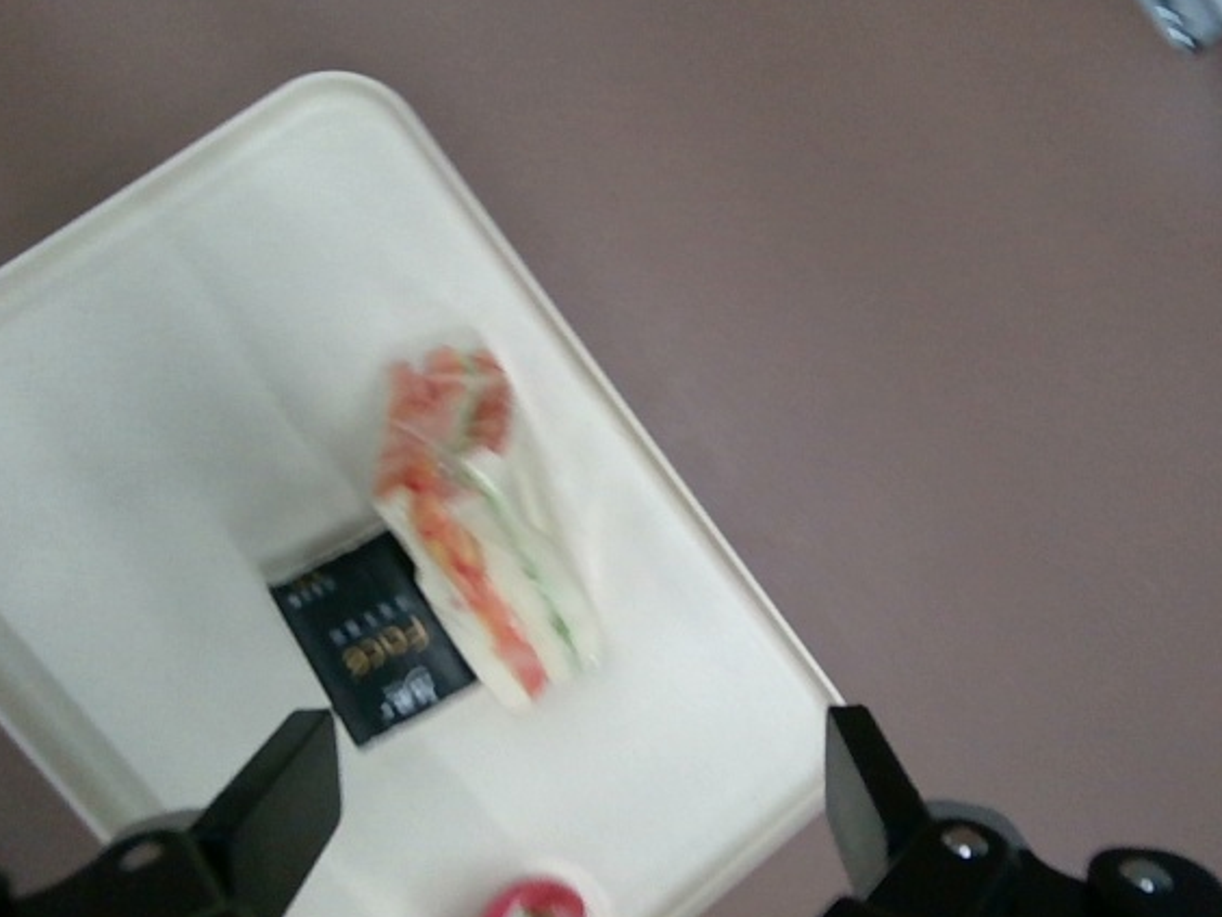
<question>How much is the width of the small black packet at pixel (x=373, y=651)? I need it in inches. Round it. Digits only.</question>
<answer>2</answer>
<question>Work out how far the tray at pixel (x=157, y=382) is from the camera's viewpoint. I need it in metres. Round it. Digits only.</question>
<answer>0.33</answer>
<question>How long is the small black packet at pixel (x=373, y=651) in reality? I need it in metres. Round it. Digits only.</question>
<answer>0.07</answer>
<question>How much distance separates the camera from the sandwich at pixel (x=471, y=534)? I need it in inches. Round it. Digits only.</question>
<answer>13</answer>
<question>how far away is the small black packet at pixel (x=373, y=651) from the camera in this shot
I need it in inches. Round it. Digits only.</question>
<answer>13</answer>
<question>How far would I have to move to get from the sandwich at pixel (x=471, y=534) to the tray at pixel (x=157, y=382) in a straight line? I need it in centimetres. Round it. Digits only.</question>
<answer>14</answer>
